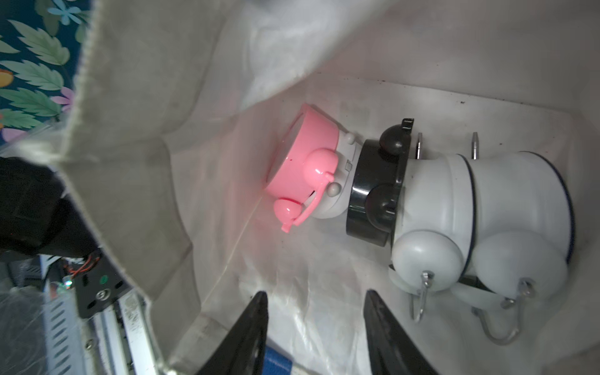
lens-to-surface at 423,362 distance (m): 0.06
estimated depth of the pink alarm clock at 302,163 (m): 0.19
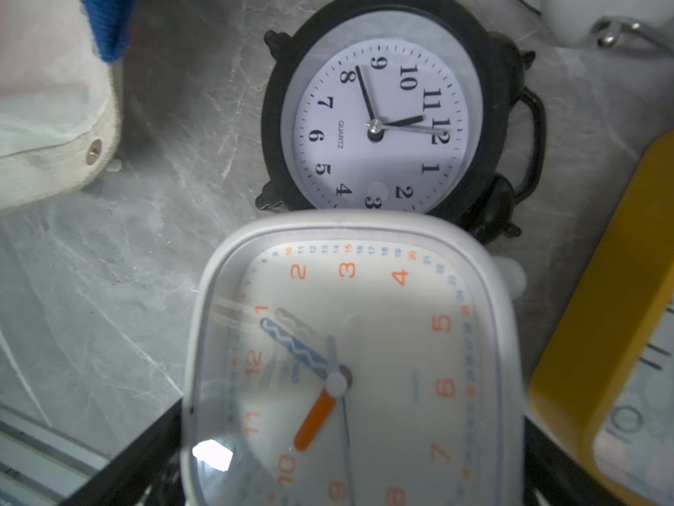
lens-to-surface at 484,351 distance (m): 0.08
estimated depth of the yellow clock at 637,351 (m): 0.10
